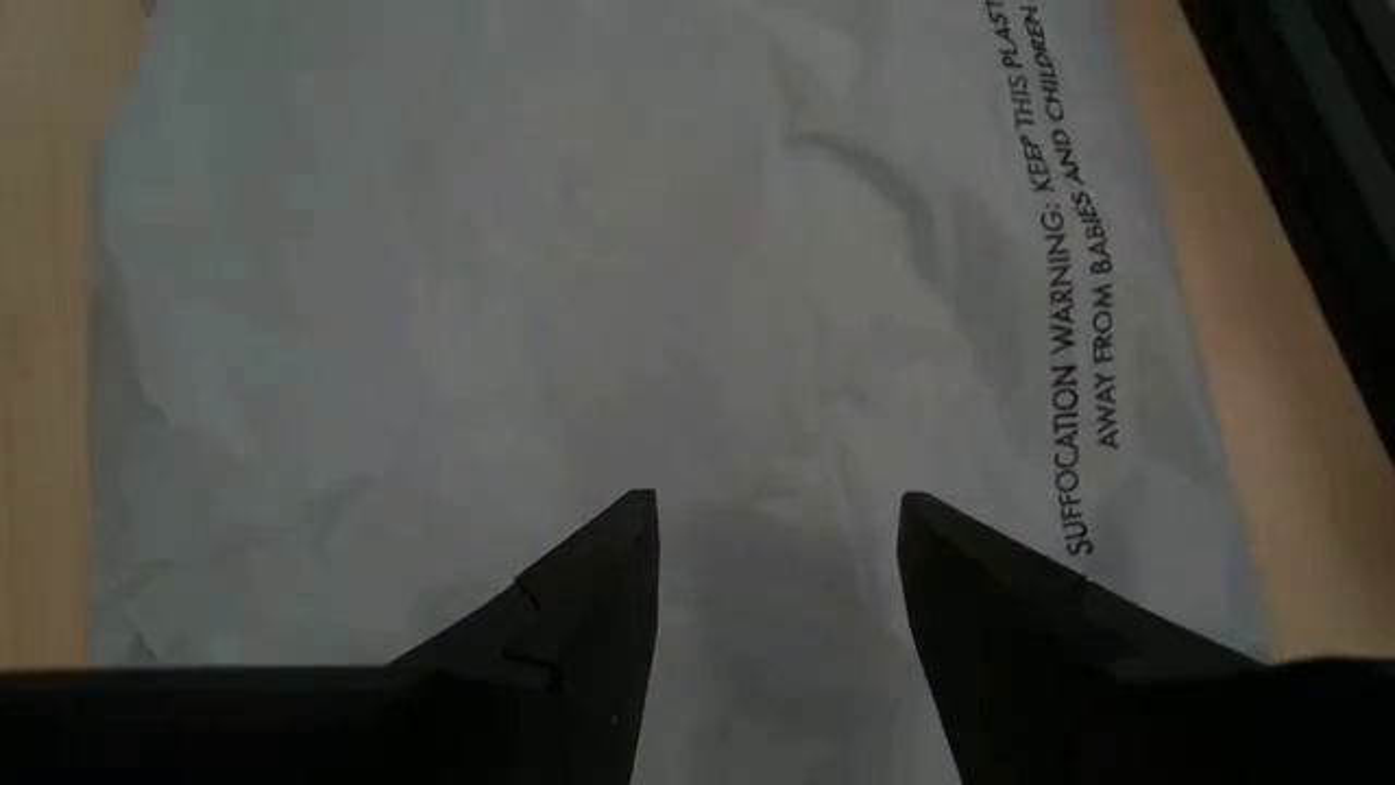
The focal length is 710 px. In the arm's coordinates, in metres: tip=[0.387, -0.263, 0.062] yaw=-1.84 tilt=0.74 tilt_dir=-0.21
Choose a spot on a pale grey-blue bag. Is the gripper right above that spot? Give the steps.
Pale grey-blue bag: at (548, 286)
Going straight down, the gripper lands at: (766, 581)
Error right in the picture ≈ -0.058 m
Error up in the picture ≈ 0.080 m
Picture right, in the arm's axes = (cos(yaw), sin(yaw)) = (cos(-1.84), sin(-1.84)) = (-0.266, -0.964)
Picture up, in the arm's axes = (-sin(yaw), cos(yaw)) = (0.964, -0.266)
Move = error right * picture right + error up * picture up = -0.058 * (-0.266, -0.964) + 0.080 * (0.964, -0.266) = (0.093, 0.035) m
New position = tip + move = (0.387, -0.263) + (0.093, 0.035) = (0.480, -0.228) m
Distance to move = sqrt(0.093^2 + 0.035^2) = 0.099 m
Lined up (within 0.02 m)? 0.099 >= 0.02, so no
